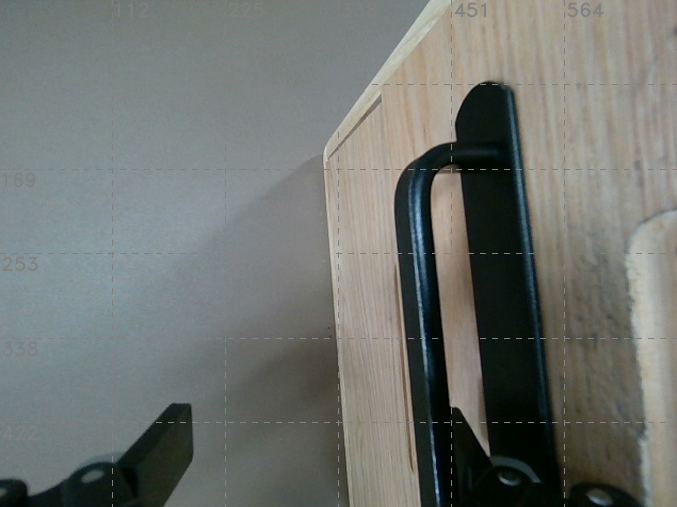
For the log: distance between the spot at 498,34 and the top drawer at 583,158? roughly 2.1 inches
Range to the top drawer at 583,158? About 4.1 inches from the camera.
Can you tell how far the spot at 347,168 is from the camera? It's 11.6 inches away.
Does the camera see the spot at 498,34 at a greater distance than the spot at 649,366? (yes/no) Yes.
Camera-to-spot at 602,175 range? Its depth is about 3.9 inches.
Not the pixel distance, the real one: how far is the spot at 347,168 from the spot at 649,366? Somewhere around 9.0 inches.
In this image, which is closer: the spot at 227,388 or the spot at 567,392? Going with the spot at 567,392.
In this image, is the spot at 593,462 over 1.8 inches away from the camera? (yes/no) Yes.
